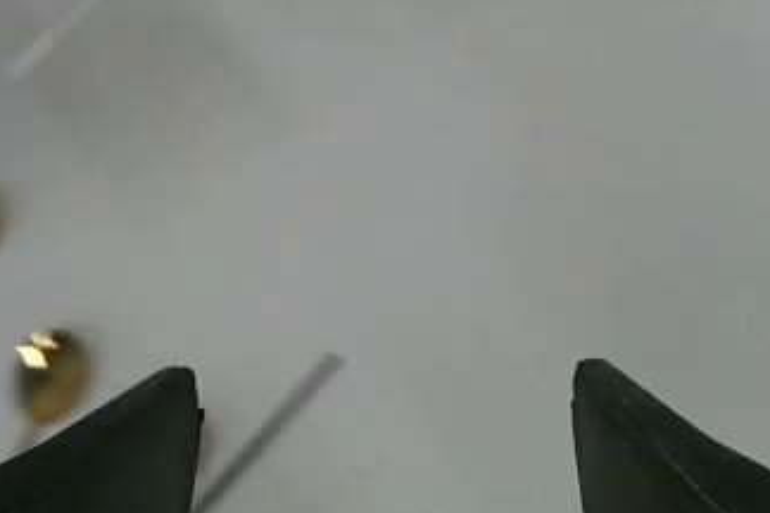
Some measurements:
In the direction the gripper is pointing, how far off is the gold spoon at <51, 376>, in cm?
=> 17.8
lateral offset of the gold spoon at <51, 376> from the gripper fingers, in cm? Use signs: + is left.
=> 17.8
